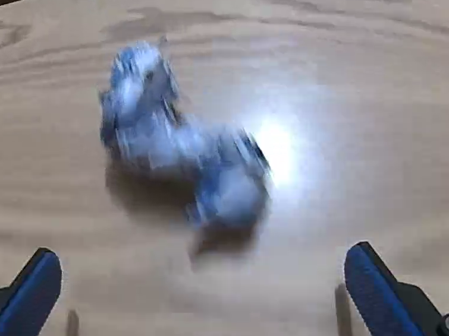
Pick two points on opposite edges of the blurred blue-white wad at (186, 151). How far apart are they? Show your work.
True size: about 7.8 cm
Edge pixels: (110, 77), (258, 221)
Size in the image = sqrt((258 - 110)^2 + (221 - 77)^2) = 206 px
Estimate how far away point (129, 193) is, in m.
0.137
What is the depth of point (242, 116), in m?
0.149
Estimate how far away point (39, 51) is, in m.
0.191
